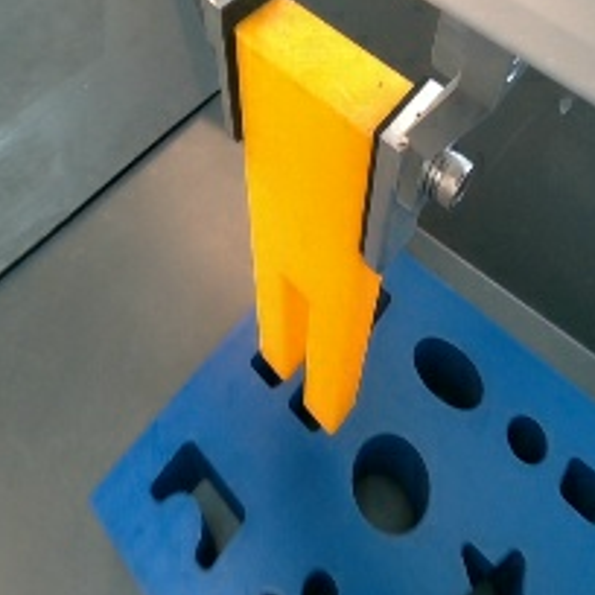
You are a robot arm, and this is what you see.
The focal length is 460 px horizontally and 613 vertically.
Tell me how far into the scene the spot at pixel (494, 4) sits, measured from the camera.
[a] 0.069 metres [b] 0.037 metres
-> a
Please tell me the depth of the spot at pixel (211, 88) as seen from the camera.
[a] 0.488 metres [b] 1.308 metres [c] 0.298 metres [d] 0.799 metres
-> a
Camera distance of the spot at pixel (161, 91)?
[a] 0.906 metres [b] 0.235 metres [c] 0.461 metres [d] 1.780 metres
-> c
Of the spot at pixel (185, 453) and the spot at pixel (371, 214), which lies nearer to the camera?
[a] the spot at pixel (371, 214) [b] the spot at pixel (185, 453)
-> a
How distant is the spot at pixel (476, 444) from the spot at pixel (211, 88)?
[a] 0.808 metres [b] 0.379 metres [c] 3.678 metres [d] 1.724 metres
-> b
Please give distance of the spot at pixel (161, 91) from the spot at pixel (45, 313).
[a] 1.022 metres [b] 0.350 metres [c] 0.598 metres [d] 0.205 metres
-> d
